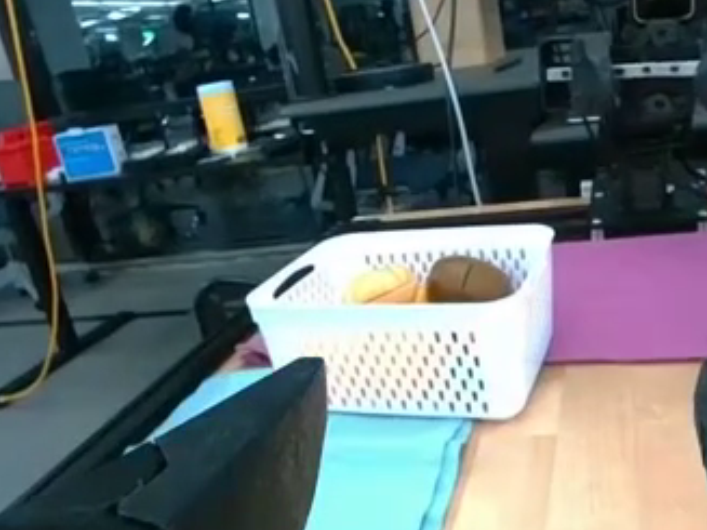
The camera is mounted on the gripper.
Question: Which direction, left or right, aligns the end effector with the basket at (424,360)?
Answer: left

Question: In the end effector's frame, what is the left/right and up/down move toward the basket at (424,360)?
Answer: 2.8 cm to the left, then 14.5 cm down.

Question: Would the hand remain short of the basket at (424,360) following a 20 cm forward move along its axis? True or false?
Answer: True.

